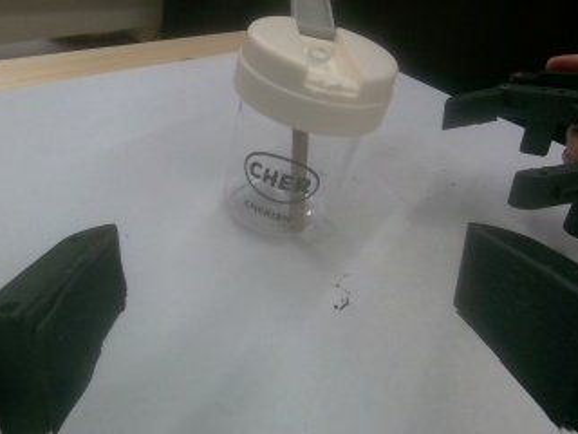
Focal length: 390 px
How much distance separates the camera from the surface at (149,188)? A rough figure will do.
Approximately 10 inches.
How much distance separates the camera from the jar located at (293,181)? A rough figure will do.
Approximately 8 inches.
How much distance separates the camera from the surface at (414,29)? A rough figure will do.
Approximately 26 inches.
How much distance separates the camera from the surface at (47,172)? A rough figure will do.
Approximately 9 inches.
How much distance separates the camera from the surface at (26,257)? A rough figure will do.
Approximately 7 inches.
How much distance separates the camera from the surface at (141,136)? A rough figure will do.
Approximately 12 inches.
